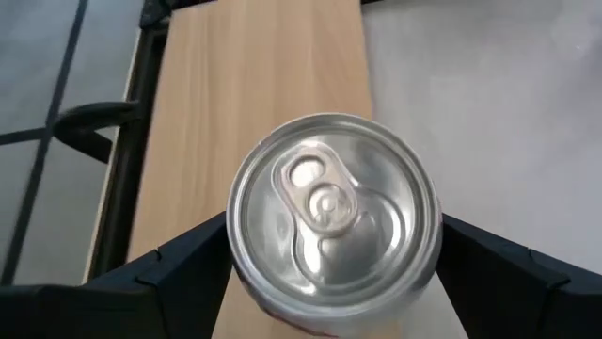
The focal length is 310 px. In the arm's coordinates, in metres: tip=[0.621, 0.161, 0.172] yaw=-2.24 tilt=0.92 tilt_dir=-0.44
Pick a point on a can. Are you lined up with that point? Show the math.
Can: pixel (333, 213)
Where the gripper would land if lowered straight down: (331, 225)
Offset right in the image ≈ 0.005 m
Offset up in the image ≈ -0.006 m, after correcting for the viewing angle (in raw pixels, the point is above the landing spot)
Image right, in the arm's axes = (cos(yaw), sin(yaw)) = (cos(-2.24), sin(-2.24)) = (-0.620, -0.784)
Image up, in the arm's axes = (-sin(yaw), cos(yaw)) = (0.784, -0.620)
Move = offset right · image right + offset up · image up = 0.005 · (-0.620, -0.784) + (-0.006) · (0.784, -0.620) = (-0.008, 0.000) m
Goal = tip + move = (0.621, 0.161) + (-0.008, 0.000) = (0.613, 0.161) m
Length of the move = √((-0.008)² + 0.000²) = 0.008 m
Lined up (within 0.02 m)? 0.008 < 0.02, so yes
